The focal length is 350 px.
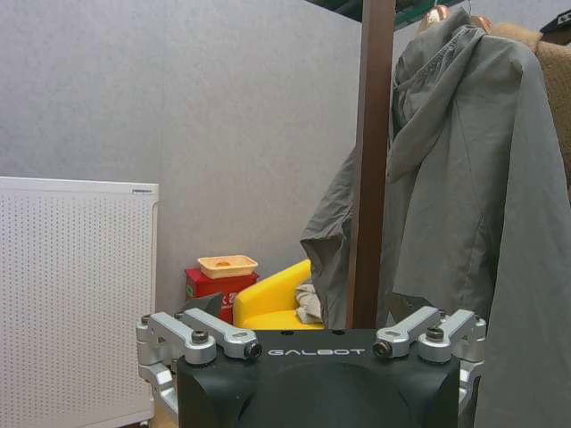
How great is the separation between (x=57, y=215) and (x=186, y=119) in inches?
33.68

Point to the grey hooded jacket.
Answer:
(464, 215)

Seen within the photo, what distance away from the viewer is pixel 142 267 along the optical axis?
1.35 m

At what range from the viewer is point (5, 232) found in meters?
1.12

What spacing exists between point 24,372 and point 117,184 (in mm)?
712

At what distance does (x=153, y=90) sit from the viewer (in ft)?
5.68

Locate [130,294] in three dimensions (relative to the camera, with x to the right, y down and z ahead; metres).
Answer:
(-0.598, 0.288, 1.339)

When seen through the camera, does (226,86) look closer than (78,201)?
No

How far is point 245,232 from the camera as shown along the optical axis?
207.2 cm

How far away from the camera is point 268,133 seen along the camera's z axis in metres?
2.08

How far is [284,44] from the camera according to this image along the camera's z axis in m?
2.07

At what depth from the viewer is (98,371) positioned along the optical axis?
1.31m

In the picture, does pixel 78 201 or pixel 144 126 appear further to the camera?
pixel 144 126

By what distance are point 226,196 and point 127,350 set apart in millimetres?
940

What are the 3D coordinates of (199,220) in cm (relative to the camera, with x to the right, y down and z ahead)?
(-47.9, 0.7, 192.2)

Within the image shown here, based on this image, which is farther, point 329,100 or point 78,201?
point 329,100

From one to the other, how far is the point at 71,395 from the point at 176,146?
3.859 feet

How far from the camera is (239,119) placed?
6.485 feet
